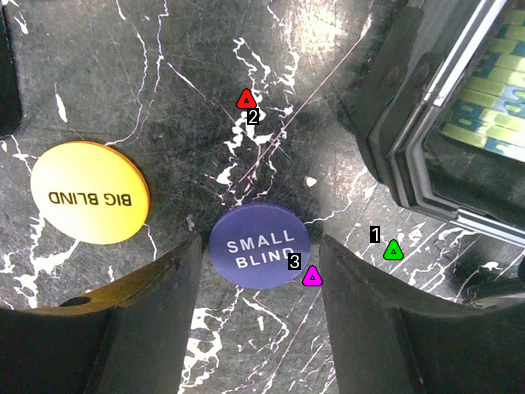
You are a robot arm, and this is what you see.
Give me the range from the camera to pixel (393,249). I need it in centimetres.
15.8 cm
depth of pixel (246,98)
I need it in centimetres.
12.2 cm
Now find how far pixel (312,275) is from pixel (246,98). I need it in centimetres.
9.3 cm
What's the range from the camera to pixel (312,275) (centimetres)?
16.4 cm
